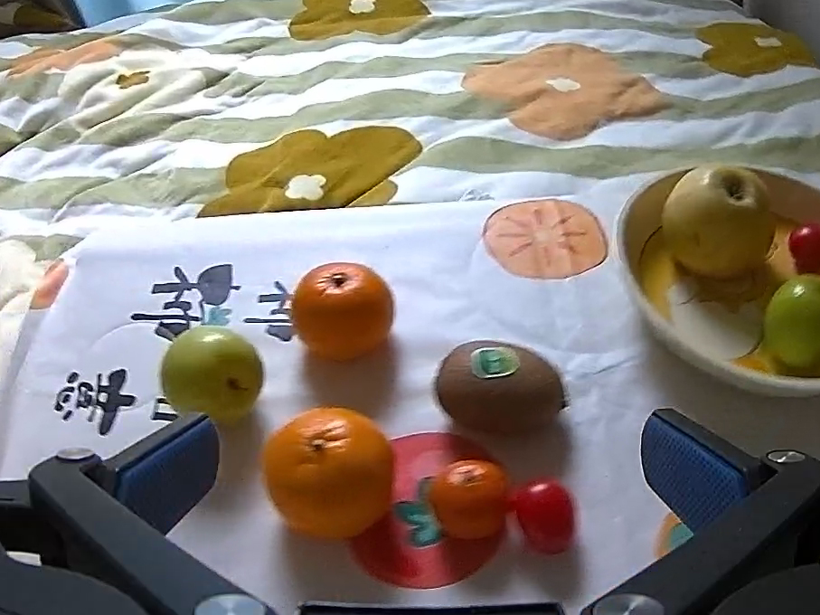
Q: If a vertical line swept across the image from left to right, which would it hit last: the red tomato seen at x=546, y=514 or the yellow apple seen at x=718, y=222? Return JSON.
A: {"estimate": "the yellow apple"}
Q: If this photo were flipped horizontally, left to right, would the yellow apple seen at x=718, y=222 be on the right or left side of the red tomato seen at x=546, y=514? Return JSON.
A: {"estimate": "left"}
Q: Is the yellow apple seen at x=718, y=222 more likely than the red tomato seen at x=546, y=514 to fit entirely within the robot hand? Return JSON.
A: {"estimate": "no"}
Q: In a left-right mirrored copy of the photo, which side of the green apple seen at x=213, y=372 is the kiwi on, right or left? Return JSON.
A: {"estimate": "left"}
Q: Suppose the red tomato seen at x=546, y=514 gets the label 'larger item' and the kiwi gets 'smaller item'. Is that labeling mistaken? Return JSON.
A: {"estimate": "yes"}
